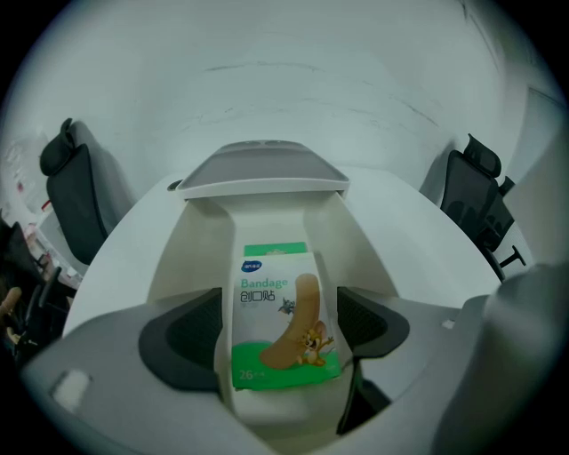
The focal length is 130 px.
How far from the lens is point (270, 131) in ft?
1.204

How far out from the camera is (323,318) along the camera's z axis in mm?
84

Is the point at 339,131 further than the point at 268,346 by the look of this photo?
Yes

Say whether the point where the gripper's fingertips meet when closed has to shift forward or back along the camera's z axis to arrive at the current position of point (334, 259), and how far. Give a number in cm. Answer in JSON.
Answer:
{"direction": "forward", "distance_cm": 2.5}

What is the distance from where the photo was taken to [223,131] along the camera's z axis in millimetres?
342

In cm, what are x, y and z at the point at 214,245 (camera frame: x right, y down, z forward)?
(-8.0, 2.4, 14.4)

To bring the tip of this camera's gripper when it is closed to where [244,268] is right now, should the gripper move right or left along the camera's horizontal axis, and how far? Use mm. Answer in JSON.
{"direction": "left", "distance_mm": 43}

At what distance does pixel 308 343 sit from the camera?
7.2 cm

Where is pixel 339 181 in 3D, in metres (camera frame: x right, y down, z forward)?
(0.062, -0.049, 0.141)

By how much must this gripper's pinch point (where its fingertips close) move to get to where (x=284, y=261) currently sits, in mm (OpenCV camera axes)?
(-7, -20, 10)

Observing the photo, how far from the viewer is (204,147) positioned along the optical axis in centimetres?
36.3

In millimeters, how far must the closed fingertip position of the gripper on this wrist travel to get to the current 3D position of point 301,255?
30

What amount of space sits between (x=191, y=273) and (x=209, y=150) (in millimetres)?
422

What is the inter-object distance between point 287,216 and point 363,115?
0.489 m

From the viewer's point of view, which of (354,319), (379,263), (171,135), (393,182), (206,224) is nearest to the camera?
(354,319)

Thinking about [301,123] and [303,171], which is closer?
[303,171]

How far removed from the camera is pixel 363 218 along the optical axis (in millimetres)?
232

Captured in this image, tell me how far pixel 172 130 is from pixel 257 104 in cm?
28.0

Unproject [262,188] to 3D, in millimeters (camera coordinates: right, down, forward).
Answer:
(-22, -38, 135)

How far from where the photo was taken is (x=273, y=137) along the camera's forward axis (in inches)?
15.03

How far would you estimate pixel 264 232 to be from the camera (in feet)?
0.545

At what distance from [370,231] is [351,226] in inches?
4.81

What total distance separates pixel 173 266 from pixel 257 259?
0.072 m

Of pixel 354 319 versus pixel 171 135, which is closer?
pixel 354 319

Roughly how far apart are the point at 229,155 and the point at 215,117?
9.98 inches

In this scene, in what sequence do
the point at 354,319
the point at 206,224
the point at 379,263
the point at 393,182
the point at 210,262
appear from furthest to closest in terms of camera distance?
1. the point at 393,182
2. the point at 206,224
3. the point at 210,262
4. the point at 379,263
5. the point at 354,319

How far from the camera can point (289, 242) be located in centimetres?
15.6
